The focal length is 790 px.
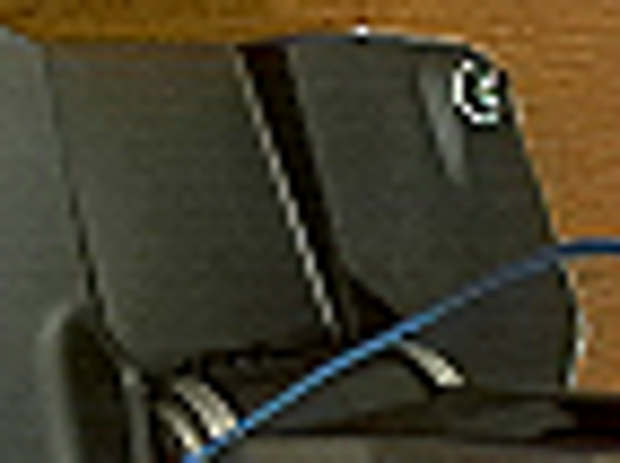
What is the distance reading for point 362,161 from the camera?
61.3 centimetres

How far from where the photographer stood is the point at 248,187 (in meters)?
0.592

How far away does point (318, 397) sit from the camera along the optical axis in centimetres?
41.8

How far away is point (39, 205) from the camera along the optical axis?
45.9 cm

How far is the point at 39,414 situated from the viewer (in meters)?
0.418

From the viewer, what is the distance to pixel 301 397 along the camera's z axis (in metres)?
0.411

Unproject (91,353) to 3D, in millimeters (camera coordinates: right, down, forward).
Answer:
(-125, 71, 441)

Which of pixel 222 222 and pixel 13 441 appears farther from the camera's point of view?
pixel 222 222

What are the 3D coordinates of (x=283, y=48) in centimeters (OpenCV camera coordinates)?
(-2.2, -13.8, 60.9)

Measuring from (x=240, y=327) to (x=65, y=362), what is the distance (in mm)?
143

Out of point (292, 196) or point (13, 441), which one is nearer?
point (13, 441)

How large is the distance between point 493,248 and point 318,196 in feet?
0.538

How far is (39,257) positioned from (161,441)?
13.3 centimetres

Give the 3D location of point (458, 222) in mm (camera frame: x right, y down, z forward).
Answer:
(112, -6, 653)

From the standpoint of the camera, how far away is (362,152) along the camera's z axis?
61.6cm

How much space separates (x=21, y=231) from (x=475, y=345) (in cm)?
35.2

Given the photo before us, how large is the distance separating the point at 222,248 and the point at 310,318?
0.268ft

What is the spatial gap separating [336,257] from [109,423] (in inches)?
8.60

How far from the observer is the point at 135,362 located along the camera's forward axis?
485 millimetres

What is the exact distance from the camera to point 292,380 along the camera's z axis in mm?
431
